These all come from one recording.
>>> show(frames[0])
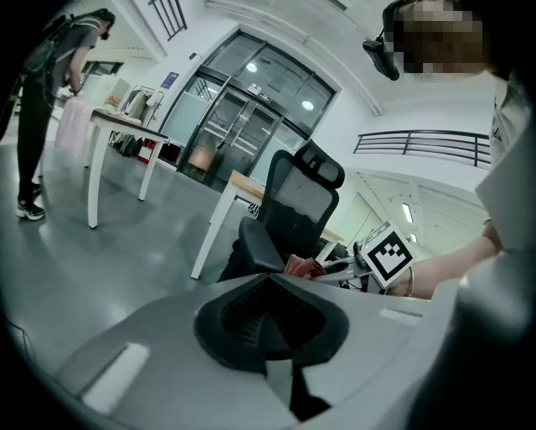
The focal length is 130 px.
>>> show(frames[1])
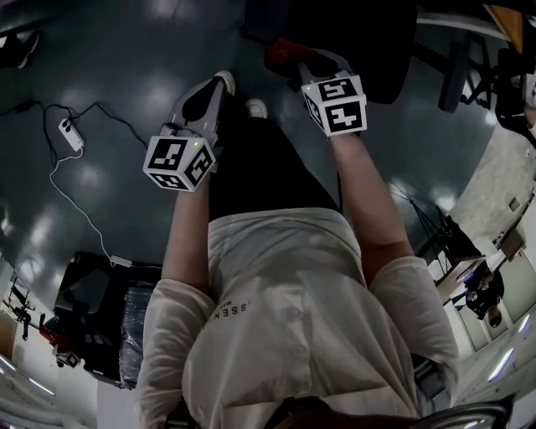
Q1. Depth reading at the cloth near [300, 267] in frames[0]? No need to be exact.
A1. The cloth near [300, 267] in frames[0] sits about 23 centimeters away.

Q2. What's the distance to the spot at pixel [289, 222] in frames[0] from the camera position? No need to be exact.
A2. Close to 65 centimeters.

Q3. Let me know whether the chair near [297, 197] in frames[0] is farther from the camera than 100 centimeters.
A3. No

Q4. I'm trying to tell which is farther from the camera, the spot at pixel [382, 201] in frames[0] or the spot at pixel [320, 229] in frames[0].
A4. That would be the spot at pixel [382, 201] in frames[0].

